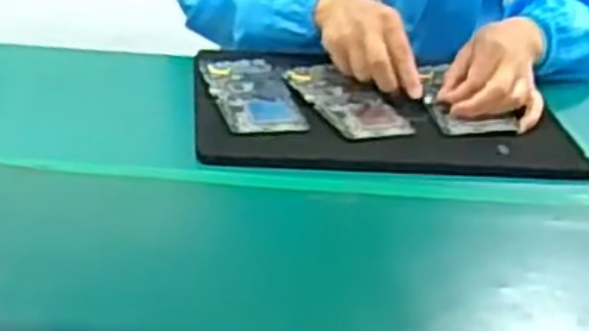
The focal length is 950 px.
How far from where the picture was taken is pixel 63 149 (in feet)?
3.963

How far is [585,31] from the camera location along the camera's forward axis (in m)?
1.003

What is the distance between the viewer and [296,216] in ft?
2.429

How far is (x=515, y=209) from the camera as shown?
74.9 cm

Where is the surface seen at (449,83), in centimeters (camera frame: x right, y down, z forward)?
(14.5, -7.8, 92.3)

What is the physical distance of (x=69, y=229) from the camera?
0.713 metres

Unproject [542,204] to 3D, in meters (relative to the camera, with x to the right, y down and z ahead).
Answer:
(0.191, 0.030, 0.763)

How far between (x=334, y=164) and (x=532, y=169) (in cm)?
17.0

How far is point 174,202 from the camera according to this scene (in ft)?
2.421

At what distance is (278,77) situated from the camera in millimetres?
939

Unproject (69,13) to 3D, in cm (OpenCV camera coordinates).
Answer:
(-37.2, -25.2, 155.4)

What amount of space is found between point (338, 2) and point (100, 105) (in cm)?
39.3

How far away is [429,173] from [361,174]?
61 millimetres

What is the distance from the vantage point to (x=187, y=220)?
738mm

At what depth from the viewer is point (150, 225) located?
73.3 cm

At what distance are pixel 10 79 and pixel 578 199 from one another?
761mm
